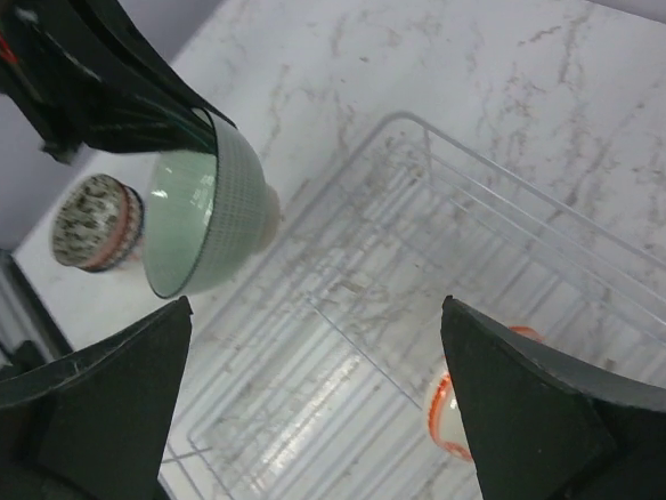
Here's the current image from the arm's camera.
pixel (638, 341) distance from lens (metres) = 0.38
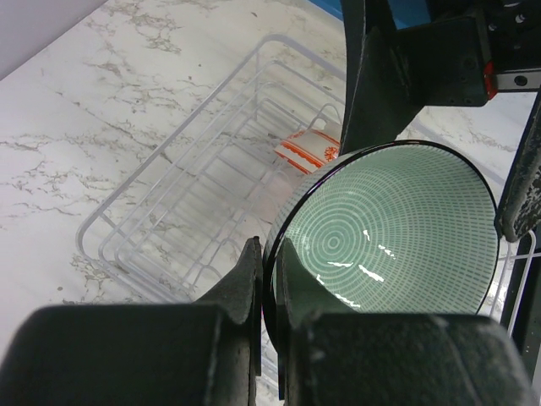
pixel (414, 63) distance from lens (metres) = 0.19
